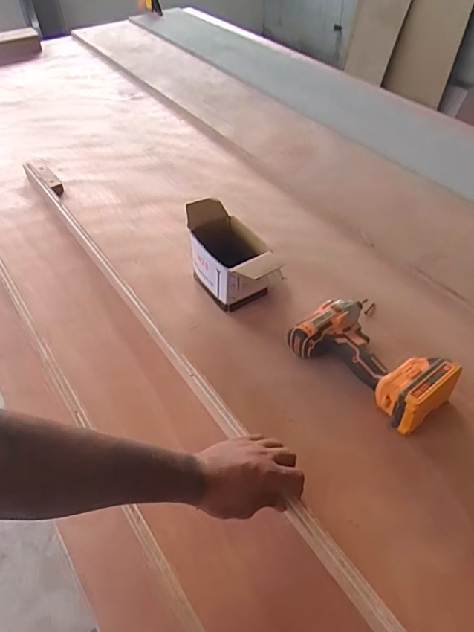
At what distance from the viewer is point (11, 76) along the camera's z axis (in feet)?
5.316

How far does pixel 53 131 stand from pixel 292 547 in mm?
1321

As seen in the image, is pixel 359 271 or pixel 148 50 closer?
pixel 359 271

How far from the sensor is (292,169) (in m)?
1.187

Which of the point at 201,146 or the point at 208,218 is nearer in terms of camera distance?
the point at 208,218

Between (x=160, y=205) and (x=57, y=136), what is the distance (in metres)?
0.496

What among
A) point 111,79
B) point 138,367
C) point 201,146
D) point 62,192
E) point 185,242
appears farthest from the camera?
point 111,79

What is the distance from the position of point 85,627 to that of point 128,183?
3.827 feet

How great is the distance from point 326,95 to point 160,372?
118.0 centimetres

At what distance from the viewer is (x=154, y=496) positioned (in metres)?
0.492

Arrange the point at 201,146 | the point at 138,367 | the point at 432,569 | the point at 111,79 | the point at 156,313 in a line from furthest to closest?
1. the point at 111,79
2. the point at 201,146
3. the point at 156,313
4. the point at 138,367
5. the point at 432,569

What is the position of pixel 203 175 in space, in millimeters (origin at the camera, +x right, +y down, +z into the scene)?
(-86, -366, 1225)

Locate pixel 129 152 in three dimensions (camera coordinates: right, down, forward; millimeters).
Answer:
(-295, -451, 1297)

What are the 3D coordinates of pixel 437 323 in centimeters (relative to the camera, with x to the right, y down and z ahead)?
(34.5, 1.2, 81.2)

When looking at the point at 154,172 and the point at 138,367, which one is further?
the point at 154,172

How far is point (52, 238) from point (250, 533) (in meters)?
0.736

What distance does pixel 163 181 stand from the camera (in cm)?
116.6

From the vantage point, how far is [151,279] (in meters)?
0.908

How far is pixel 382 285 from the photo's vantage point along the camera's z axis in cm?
88.4

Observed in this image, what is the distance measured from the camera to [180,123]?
1448 mm

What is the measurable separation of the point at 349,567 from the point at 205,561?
16.6cm

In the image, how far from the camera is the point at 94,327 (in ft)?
2.668

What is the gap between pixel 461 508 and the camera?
0.608m
